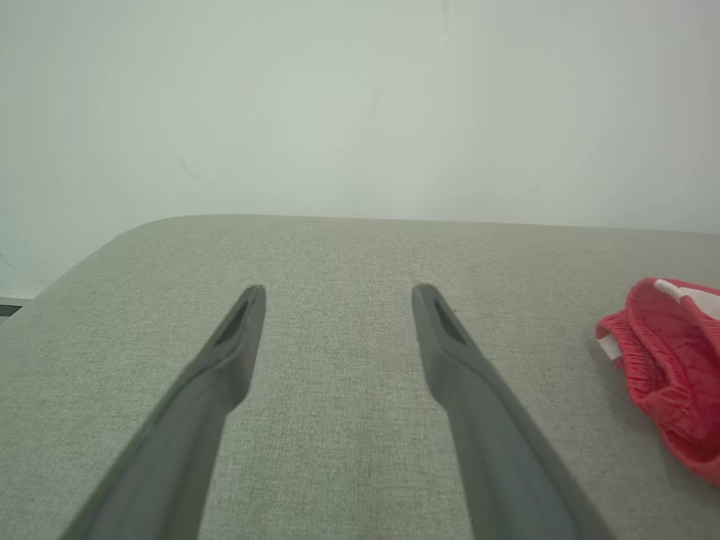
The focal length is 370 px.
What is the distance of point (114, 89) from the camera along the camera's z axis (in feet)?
1.818

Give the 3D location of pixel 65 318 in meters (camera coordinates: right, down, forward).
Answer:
(-0.252, 0.041, 0.289)

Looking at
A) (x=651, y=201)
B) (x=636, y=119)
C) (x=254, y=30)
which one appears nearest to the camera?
(x=254, y=30)

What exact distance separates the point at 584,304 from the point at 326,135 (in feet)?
1.463

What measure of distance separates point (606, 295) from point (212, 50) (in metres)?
0.594

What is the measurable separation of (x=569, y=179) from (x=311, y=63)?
455 mm

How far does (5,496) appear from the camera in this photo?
0.539ft

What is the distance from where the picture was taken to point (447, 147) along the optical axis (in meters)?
0.606

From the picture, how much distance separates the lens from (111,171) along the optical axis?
24.20 inches

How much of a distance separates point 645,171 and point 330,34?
1.801 ft

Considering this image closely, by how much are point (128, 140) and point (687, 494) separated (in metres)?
0.769

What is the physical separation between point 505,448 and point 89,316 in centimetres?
34.2

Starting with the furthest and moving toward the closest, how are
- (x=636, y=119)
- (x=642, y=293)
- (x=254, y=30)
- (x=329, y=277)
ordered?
(x=636, y=119)
(x=254, y=30)
(x=329, y=277)
(x=642, y=293)

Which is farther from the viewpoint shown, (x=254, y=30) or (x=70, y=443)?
(x=254, y=30)

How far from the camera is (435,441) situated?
0.201m

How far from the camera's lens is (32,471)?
0.176 m

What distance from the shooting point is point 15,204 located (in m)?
0.642

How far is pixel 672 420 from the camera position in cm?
19.7

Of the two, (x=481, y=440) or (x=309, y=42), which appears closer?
(x=481, y=440)

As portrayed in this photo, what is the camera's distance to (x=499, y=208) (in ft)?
2.144

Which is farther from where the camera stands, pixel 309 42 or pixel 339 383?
pixel 309 42

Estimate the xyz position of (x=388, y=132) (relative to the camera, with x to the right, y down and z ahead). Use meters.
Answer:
(0.045, -0.218, 0.593)

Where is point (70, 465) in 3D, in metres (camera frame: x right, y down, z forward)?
(-0.160, 0.108, 0.181)
